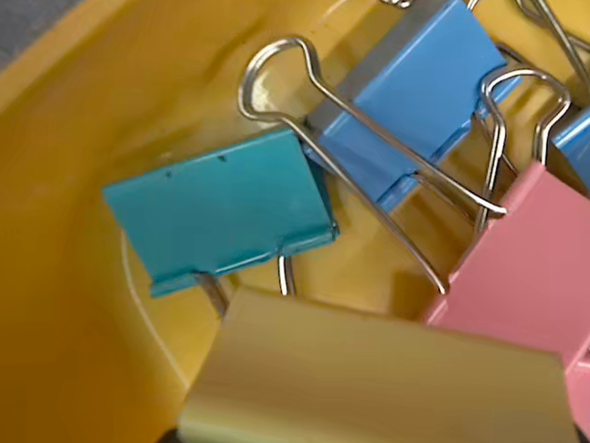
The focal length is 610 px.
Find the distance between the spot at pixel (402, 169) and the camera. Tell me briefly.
15.7 cm or so.
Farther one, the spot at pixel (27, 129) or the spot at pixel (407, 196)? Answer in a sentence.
The spot at pixel (407, 196) is further.
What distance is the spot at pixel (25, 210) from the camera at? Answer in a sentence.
It's about 15.4 cm away.
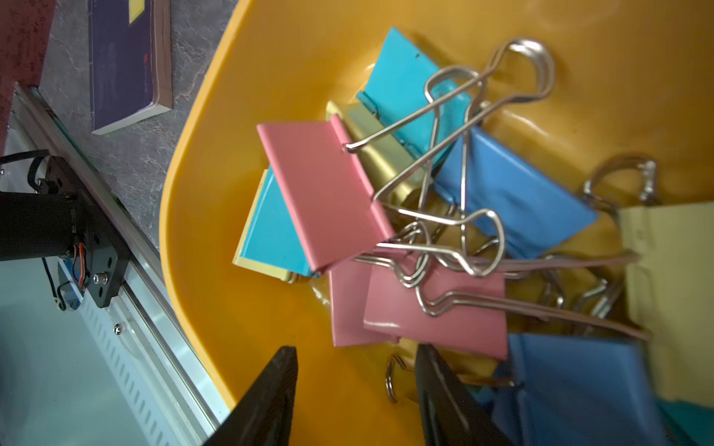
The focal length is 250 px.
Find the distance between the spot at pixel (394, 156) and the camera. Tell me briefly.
9.9 cm or so.
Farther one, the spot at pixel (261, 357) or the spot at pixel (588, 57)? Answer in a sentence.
The spot at pixel (261, 357) is further.
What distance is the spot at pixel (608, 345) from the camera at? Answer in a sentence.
It's about 6.9 cm away.
